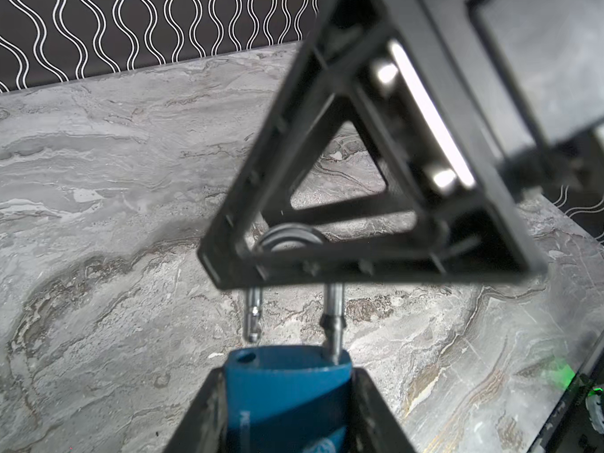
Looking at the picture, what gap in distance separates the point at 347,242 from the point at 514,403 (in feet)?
1.236

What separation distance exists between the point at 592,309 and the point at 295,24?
2.369 feet

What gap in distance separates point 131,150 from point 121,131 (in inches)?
1.60

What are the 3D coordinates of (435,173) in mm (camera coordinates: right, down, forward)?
(28, -11, 64)

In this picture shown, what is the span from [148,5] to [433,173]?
24.04 inches

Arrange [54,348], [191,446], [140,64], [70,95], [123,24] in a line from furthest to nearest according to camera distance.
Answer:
[140,64], [123,24], [70,95], [54,348], [191,446]

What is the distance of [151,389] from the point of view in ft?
0.890

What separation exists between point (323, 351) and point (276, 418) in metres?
0.021

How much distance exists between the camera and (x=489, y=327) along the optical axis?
1.237ft

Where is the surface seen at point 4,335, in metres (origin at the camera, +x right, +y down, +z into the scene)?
(-0.276, 0.095, 0.268)

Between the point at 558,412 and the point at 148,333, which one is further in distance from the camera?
the point at 558,412

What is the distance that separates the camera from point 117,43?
19.50 inches

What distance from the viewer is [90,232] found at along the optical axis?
0.336 metres

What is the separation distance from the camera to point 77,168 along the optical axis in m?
0.377

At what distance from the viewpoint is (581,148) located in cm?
6.0

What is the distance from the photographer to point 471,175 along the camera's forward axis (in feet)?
0.190

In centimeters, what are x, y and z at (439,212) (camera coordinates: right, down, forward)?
(2.9, -0.3, 6.4)

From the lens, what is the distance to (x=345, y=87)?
64 millimetres

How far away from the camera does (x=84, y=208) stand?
0.350 metres

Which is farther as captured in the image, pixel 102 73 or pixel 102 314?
pixel 102 73

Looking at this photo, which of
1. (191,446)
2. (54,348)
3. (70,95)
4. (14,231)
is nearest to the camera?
(191,446)

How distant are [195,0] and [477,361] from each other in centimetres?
67.6
